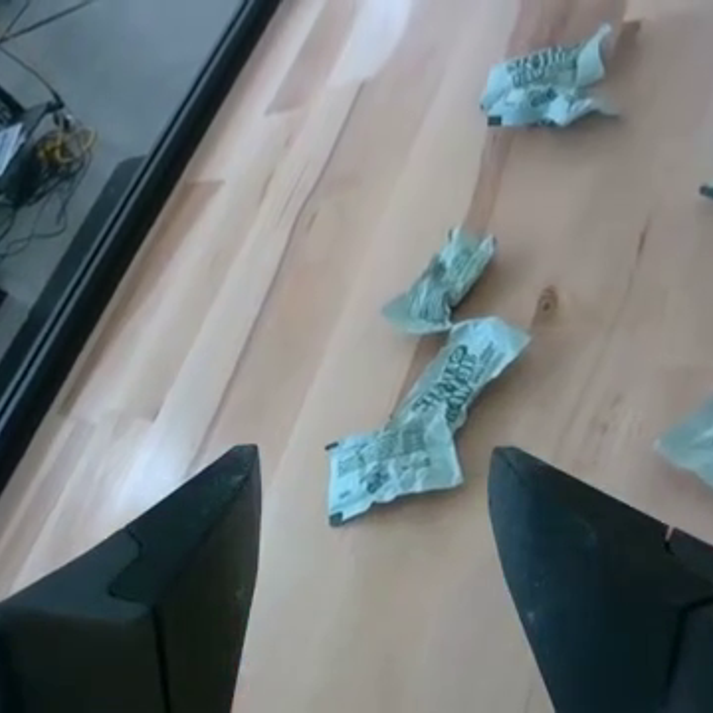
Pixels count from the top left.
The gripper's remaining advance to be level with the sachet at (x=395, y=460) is 10.5 cm.
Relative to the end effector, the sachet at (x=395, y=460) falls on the right.
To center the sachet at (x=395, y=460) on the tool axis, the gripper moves 1.6 cm right and 5.4 cm down.
